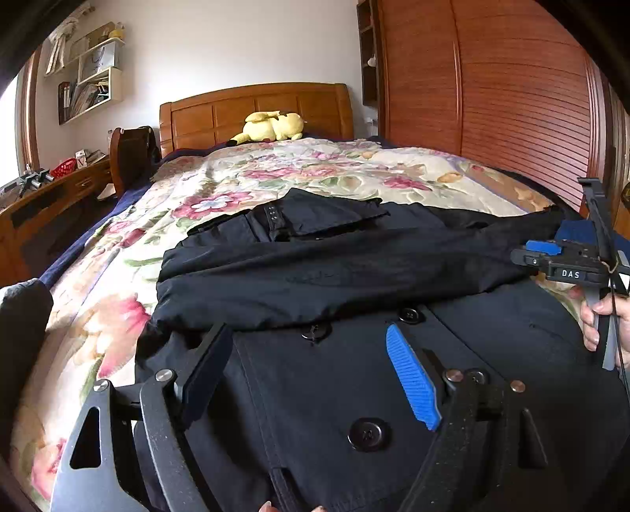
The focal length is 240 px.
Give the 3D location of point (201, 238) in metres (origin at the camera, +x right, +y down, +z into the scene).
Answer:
(-0.157, -0.039, 0.329)

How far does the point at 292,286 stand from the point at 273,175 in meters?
0.65

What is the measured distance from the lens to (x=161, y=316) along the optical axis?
18.7 cm

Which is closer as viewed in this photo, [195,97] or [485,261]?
[485,261]

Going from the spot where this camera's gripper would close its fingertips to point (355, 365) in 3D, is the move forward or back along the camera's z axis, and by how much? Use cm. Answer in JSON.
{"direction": "forward", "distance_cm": 3.8}

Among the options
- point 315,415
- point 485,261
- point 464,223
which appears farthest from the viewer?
point 464,223

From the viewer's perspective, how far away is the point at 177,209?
517mm

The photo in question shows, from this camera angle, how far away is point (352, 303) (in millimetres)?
209

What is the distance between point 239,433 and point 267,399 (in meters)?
0.03

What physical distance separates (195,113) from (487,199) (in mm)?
1727

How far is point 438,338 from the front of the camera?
0.594 feet

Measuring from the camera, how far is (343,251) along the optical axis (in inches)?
11.41

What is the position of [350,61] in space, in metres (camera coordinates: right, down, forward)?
(0.325, -1.610, 1.409)

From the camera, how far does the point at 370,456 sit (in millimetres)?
107

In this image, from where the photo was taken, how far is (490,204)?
1.599ft

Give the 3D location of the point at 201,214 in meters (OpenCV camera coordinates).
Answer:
(-0.238, -0.111, 0.492)

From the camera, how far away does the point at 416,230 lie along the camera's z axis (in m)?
0.31

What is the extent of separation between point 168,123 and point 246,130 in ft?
2.00

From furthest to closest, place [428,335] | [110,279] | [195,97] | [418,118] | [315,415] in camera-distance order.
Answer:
[195,97] > [418,118] > [110,279] > [428,335] > [315,415]

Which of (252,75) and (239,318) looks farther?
(252,75)

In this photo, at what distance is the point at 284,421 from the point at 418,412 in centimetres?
9.6

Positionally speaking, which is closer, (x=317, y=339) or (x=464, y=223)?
(x=317, y=339)

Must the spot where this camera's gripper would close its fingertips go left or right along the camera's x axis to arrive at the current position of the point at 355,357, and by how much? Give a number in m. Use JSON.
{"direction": "right", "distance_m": 0.036}

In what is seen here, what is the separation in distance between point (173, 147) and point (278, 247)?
5.224 feet

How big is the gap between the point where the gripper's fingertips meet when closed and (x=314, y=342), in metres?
0.07

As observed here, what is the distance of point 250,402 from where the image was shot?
0.14 m

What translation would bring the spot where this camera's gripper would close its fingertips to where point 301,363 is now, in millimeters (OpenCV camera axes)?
(-6, 39, 42)
